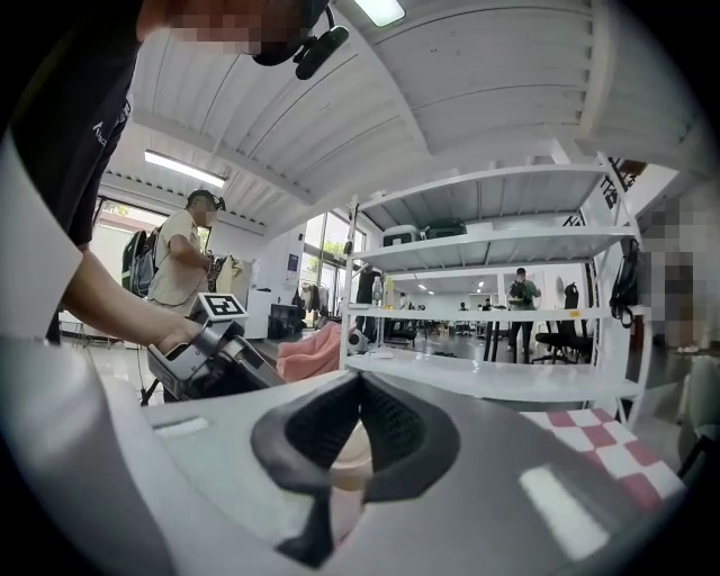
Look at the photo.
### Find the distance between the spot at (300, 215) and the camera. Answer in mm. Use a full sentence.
Relative to the camera, the spot at (300, 215) sits at a depth of 2994 mm.

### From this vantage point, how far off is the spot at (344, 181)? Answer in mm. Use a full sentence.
Seen from the camera, the spot at (344, 181) lies at a depth of 2431 mm.

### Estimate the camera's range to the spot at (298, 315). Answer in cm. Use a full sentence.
The spot at (298, 315) sits 470.8 cm from the camera.

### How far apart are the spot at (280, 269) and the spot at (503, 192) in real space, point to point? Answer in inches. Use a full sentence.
Measured point to point, the spot at (280, 269) and the spot at (503, 192) are 189.5 in apart.

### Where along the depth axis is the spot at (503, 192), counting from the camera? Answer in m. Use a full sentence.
From the viewpoint of this photo, the spot at (503, 192) is 0.948 m away.

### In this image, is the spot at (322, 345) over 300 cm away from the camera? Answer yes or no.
no

